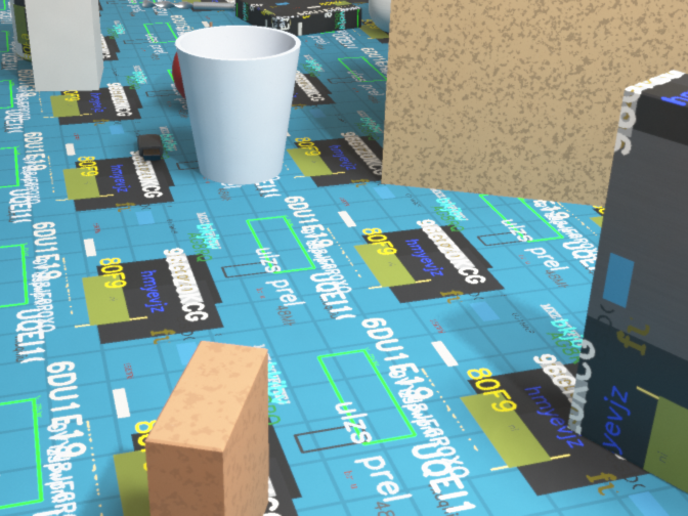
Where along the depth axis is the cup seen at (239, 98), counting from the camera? 66.1cm
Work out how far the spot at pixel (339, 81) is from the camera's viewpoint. 91.0cm
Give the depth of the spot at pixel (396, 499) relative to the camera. 41.9cm
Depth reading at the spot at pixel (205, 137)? 68.6cm
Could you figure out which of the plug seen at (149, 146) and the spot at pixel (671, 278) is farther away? the plug seen at (149, 146)
